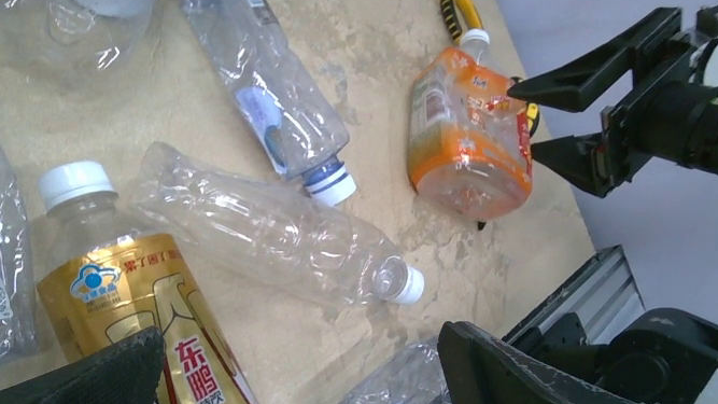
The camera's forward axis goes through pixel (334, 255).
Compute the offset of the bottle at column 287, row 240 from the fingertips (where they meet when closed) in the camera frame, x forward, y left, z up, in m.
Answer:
0.111, 0.018, 0.032
